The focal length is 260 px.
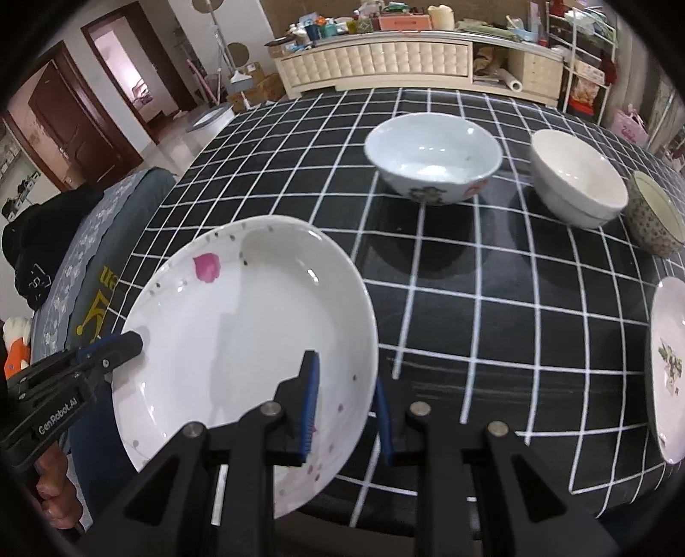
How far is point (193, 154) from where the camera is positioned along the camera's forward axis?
1440mm

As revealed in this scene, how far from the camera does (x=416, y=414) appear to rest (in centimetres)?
7.3

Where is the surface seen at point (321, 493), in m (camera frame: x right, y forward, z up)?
(-0.014, 0.131, -0.130)

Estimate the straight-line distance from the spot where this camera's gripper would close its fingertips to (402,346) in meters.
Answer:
0.054

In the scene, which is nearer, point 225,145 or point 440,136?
point 440,136

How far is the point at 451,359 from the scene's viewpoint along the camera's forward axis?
0.156 m

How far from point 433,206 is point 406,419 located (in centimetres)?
19.1

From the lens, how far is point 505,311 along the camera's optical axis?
0.160 meters

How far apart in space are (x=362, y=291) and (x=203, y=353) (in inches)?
4.71

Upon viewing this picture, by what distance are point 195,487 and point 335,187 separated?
10.20 inches

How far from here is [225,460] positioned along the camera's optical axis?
0.063 m

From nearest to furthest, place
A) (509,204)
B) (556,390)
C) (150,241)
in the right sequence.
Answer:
1. (556,390)
2. (509,204)
3. (150,241)

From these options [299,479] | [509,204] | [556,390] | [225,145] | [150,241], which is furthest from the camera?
[225,145]

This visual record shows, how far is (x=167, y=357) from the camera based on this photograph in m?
0.151

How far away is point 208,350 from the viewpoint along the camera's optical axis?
6.17 inches

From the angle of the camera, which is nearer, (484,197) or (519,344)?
(519,344)

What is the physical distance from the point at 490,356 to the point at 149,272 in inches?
14.64

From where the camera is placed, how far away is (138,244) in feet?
1.014

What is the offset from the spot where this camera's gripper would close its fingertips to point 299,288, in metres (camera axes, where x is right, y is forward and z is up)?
(-0.027, 0.023, 0.038)

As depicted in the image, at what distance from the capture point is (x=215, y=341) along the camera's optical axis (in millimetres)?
158

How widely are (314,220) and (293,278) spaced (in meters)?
0.098

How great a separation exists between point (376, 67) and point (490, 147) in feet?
4.705

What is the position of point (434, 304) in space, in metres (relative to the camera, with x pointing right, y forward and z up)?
(0.064, 0.176, -0.009)

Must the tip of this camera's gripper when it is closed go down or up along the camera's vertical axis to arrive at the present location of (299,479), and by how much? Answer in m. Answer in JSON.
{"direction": "down", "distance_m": 0.046}

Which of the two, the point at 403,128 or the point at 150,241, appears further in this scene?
the point at 150,241

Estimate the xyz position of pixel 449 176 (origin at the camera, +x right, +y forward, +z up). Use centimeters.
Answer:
(9.9, 21.2, 10.7)

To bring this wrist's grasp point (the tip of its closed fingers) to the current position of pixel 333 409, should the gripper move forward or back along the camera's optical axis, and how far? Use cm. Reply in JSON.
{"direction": "back", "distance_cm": 1.9}
